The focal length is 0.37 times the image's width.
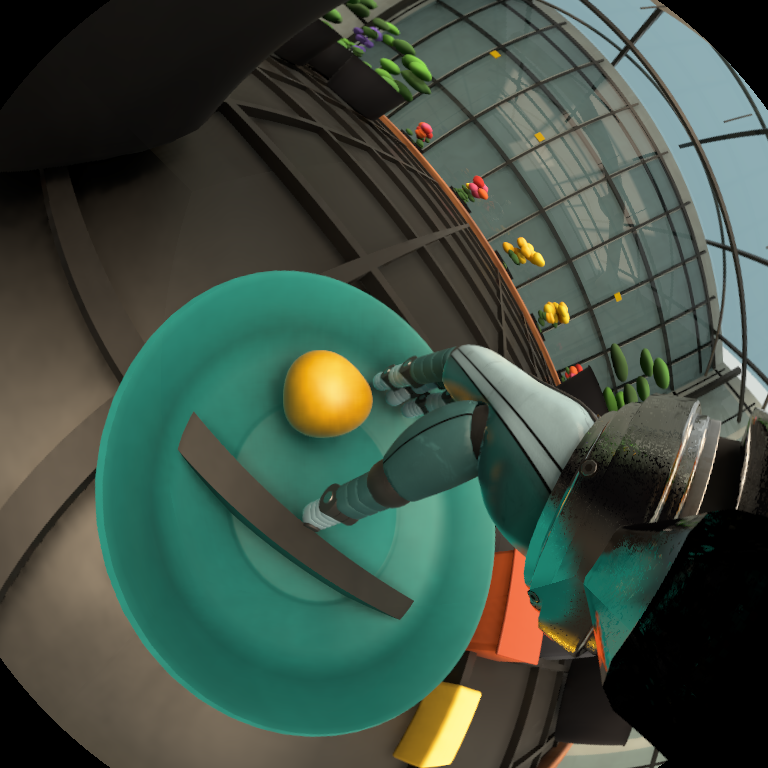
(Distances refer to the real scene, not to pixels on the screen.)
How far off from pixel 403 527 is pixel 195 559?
0.13m

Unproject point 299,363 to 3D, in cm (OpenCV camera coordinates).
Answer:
(-3.9, -1.0, 12.8)

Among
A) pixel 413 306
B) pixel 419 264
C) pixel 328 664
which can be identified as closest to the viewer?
pixel 328 664

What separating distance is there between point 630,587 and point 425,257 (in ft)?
1.56

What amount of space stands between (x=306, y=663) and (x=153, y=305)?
187 millimetres

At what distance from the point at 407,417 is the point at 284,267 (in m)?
0.14

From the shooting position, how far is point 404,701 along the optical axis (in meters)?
0.07

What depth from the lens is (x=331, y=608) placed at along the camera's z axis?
11.3 cm

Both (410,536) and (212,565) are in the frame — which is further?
(410,536)

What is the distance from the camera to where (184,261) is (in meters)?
0.13

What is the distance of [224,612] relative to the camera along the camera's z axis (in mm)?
71

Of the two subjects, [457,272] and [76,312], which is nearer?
[76,312]

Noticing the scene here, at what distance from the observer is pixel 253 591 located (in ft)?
0.29

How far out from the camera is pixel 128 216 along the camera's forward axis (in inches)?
3.99

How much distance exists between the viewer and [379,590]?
0.13 metres

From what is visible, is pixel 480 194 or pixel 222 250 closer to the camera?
pixel 222 250

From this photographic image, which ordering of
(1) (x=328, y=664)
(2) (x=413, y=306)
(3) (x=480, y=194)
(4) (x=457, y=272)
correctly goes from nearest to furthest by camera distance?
(1) (x=328, y=664) < (2) (x=413, y=306) < (4) (x=457, y=272) < (3) (x=480, y=194)

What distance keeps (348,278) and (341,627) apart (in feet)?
0.78

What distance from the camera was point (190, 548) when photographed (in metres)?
0.08

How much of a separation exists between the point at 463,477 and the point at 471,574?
0.417 ft

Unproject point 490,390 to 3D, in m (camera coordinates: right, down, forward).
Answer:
(0.032, 0.002, 0.082)

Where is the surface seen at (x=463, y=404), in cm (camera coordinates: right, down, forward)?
(2.4, 0.6, 8.3)

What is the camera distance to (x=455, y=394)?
10.1 centimetres
